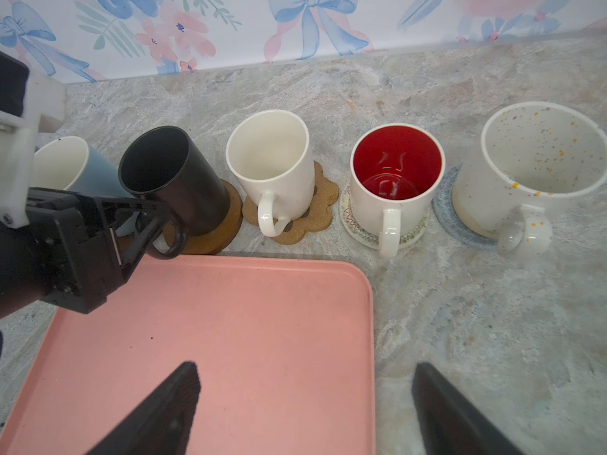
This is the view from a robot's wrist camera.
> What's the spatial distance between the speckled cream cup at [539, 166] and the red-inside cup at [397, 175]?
5.2 inches.
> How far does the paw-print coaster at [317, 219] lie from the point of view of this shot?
12.7 inches.
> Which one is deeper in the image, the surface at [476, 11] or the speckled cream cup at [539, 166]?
The surface at [476, 11].
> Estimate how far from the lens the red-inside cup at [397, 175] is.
11.6 inches.
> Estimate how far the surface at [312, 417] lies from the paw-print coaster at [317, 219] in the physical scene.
7.5 inches.
